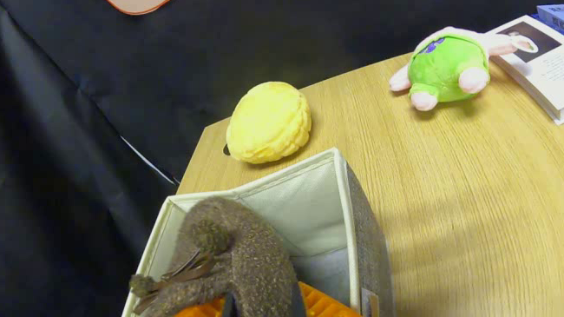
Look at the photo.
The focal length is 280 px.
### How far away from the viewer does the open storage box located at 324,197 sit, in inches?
Approximately 9.2 in

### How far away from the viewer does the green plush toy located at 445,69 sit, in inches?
Approximately 12.2 in

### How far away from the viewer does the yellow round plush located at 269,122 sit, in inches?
Approximately 17.8 in

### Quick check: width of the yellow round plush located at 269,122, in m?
Approximately 0.141 m

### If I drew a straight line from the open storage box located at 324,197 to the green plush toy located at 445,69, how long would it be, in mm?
Approximately 283 mm

